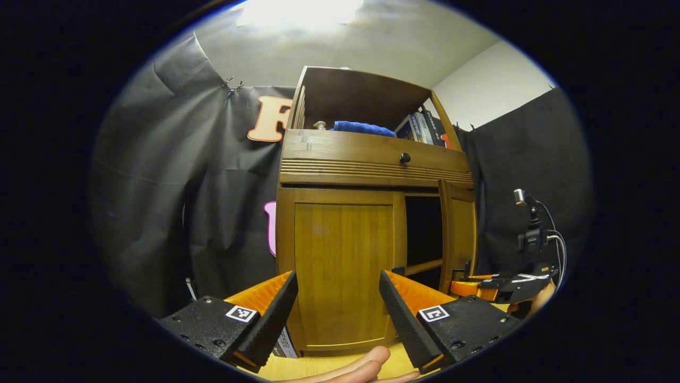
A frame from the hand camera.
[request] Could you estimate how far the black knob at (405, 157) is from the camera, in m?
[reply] 0.356 metres
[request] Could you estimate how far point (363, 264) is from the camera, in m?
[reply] 0.310 metres
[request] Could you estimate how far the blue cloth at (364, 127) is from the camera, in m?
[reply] 0.406 metres
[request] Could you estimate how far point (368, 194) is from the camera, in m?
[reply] 0.341 metres
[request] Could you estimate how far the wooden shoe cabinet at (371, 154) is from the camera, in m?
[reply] 0.365 metres
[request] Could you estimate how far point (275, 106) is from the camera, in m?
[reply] 0.731 metres
